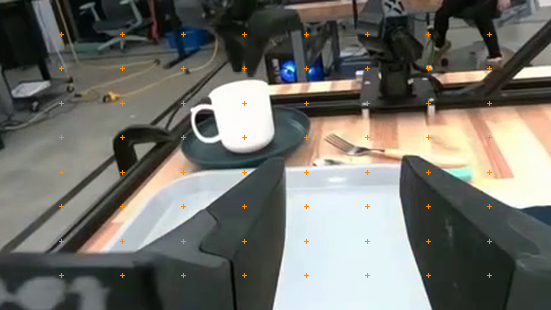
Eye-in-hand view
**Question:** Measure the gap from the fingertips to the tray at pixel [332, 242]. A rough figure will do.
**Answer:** 346 mm.

